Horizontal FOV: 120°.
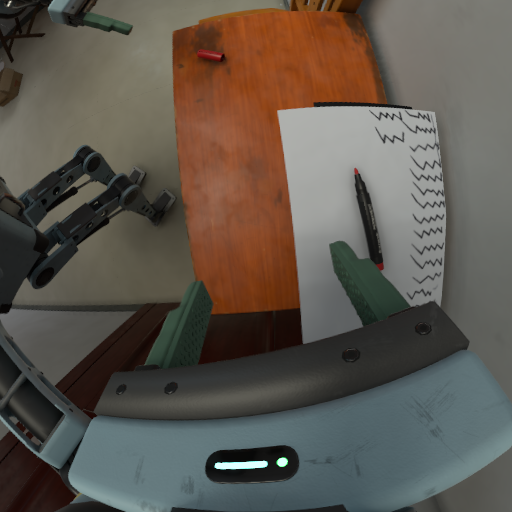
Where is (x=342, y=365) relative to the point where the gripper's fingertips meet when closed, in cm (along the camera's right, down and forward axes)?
(1.3, 1.4, -10.0)

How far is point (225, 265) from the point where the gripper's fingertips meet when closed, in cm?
26.9

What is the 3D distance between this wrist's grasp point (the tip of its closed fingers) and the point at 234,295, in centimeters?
28.3

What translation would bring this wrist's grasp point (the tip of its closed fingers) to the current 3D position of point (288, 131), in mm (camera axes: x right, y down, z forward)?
(29, -152, 95)

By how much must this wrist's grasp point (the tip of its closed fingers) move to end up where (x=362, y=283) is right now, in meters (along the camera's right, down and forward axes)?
(0.038, -0.001, -0.054)

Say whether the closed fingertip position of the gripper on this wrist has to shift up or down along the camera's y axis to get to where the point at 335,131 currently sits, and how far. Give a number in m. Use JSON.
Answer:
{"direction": "up", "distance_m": 0.154}

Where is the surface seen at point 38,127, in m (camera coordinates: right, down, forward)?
(-1.618, -0.956, 1.111)

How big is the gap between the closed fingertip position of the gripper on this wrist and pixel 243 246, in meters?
0.255

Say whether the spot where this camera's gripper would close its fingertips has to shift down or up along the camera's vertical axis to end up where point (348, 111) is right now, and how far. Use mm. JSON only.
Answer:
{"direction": "up", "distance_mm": 179}

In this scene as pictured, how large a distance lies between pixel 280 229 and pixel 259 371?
345 millimetres

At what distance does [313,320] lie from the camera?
0.968 ft

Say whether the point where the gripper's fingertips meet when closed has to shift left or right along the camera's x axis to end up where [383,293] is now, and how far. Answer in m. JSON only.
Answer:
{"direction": "right", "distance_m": 0.042}

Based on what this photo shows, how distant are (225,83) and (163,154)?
3.021ft

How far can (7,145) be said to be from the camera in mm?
1151

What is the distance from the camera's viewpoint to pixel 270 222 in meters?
0.392

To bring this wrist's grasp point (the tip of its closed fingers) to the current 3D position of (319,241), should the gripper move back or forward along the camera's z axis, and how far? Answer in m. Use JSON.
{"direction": "forward", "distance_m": 0.121}

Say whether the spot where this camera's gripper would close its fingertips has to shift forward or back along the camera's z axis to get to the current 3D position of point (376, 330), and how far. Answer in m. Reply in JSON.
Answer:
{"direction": "back", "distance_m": 0.095}

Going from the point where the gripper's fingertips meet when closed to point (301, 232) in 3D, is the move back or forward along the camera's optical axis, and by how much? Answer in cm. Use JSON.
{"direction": "forward", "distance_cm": 12.0}

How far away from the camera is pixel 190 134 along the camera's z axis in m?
0.367

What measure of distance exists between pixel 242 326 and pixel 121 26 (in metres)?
0.973
